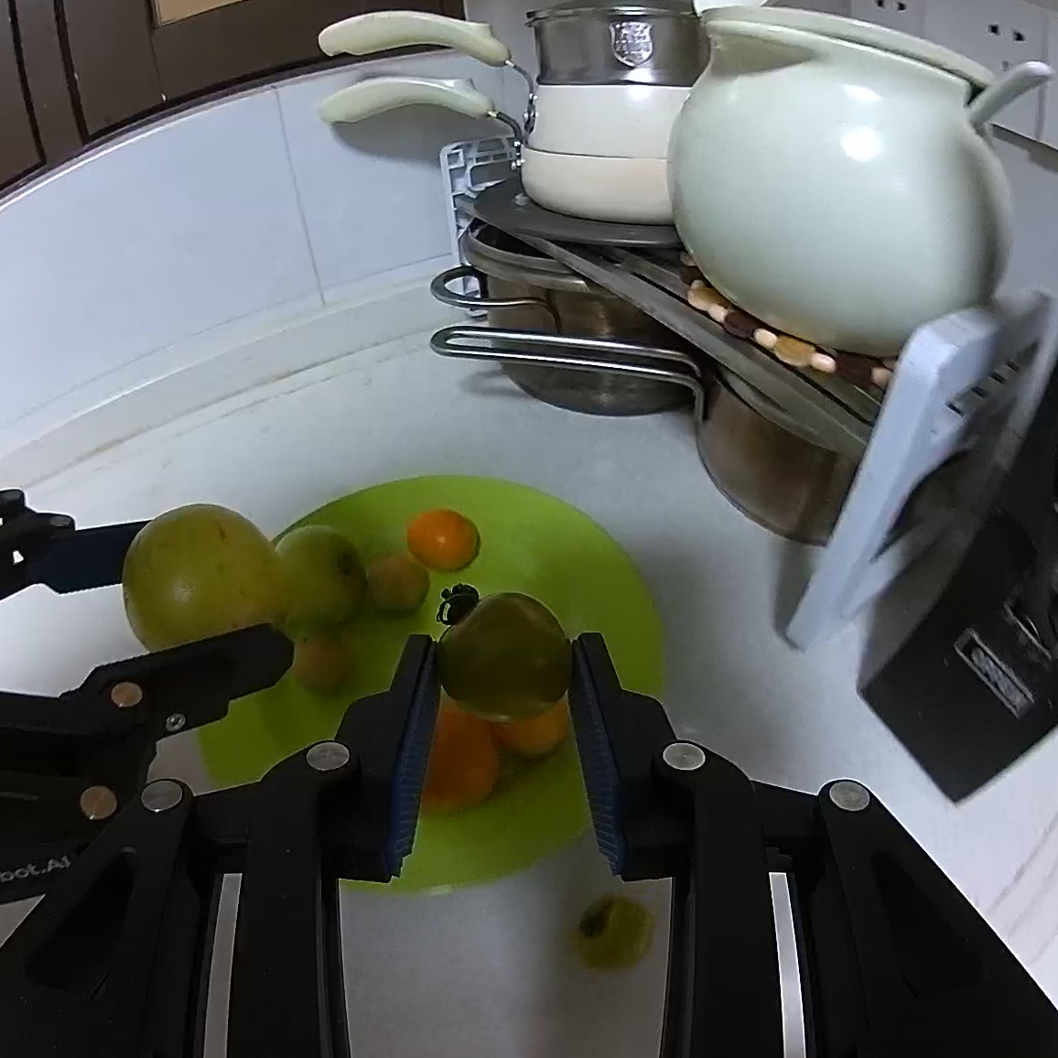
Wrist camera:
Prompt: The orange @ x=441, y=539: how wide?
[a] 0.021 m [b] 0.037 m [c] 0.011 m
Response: [b]

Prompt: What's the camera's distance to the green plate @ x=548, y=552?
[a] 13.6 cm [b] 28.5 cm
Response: [b]

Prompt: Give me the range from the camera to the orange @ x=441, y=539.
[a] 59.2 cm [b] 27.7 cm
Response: [b]

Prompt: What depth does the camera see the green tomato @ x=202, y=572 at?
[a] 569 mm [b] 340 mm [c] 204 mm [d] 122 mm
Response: [d]

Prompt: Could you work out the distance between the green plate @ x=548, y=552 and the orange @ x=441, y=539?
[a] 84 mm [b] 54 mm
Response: [b]

